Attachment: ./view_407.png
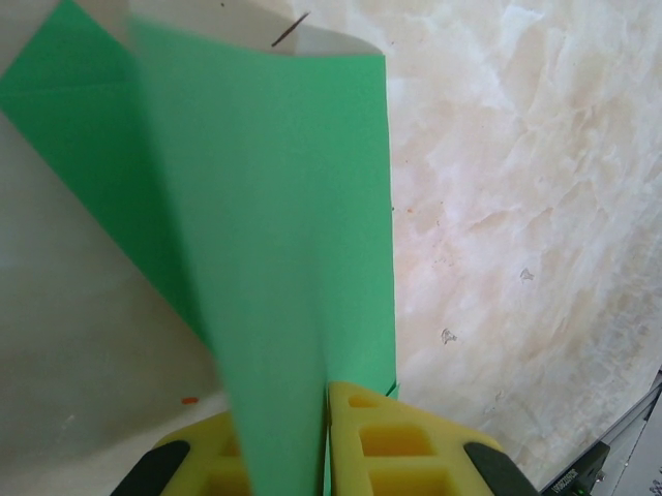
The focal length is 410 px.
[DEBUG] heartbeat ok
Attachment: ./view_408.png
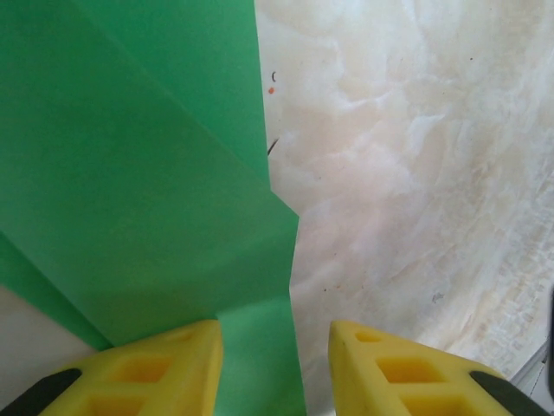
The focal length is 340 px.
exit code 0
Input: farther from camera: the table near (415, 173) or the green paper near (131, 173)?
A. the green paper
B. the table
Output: B.
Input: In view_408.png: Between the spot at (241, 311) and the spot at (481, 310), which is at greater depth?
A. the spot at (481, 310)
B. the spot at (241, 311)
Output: A.
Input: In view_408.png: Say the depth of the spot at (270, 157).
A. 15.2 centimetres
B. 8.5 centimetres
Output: B.
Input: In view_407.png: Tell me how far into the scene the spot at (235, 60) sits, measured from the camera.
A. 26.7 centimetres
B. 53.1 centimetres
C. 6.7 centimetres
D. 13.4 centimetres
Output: C.
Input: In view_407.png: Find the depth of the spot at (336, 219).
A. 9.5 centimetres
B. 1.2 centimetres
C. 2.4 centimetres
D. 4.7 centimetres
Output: A.
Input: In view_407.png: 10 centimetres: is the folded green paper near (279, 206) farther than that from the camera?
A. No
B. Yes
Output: A.
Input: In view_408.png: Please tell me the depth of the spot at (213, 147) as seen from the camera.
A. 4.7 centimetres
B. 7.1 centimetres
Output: B.
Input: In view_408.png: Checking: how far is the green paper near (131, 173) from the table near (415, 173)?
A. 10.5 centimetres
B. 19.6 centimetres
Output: A.
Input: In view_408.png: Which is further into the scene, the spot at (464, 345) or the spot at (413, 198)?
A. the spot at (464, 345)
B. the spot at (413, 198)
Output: A.
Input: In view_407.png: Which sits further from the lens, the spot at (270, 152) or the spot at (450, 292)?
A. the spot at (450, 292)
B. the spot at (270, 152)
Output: A.
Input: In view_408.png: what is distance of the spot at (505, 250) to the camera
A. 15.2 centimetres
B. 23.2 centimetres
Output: B.
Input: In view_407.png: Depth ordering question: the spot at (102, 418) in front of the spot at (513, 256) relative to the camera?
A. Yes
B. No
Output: A.
